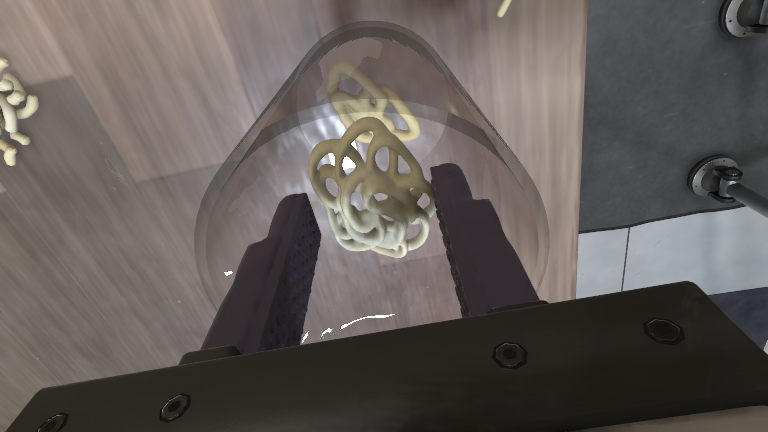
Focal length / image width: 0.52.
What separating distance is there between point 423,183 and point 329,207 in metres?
0.035

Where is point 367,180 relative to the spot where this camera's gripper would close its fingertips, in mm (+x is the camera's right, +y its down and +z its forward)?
(-1, -7, -17)

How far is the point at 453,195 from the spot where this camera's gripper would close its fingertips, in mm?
38

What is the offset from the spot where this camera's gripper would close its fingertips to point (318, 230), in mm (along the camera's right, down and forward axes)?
(-20, 10, 0)

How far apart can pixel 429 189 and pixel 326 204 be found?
0.119ft

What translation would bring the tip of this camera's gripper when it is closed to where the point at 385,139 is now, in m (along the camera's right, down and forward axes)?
(0.004, -0.019, -0.023)

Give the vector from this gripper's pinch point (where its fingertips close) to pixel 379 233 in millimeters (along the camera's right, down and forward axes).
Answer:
(2, 11, -2)

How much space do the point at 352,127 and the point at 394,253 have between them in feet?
0.209

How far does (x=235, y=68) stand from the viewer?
9.62 inches

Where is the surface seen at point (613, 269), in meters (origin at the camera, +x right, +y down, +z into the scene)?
(0.583, 0.136, 1.042)

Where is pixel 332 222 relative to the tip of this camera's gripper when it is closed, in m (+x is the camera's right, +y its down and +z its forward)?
(-0.015, 0.007, 0.001)

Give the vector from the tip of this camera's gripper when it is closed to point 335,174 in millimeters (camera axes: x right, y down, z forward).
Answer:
(-12, -9, -17)

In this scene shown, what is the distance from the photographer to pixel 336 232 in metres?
0.157

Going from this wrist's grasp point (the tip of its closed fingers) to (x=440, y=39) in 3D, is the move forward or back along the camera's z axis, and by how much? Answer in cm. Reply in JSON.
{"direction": "forward", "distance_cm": 8.6}

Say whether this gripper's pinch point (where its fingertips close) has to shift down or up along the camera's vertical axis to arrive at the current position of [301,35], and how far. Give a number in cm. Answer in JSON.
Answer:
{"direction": "up", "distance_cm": 9.9}

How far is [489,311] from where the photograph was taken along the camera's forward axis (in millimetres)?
81

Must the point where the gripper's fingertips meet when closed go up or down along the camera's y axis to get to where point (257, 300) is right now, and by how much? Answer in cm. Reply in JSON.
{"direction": "down", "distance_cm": 2.6}

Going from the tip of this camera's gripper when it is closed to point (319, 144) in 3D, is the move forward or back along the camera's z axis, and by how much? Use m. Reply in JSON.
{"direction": "back", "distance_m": 0.021}

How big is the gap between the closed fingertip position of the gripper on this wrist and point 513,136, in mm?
156

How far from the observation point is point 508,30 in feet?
0.778
